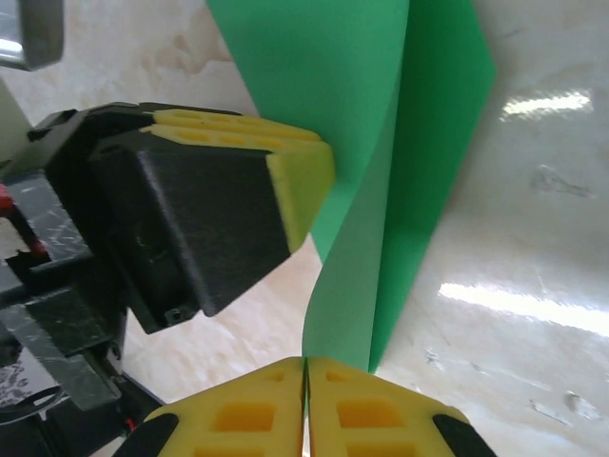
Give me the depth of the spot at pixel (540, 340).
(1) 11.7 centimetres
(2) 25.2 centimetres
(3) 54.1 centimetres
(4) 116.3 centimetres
(1) 11.7 centimetres
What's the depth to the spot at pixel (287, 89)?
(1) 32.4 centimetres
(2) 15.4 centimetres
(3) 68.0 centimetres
(2) 15.4 centimetres
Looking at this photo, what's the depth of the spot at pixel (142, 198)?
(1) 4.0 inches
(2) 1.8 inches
(1) 4.0 inches
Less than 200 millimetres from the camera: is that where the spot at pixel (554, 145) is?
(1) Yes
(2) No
(1) Yes
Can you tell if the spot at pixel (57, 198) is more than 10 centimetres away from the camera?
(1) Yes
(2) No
(2) No
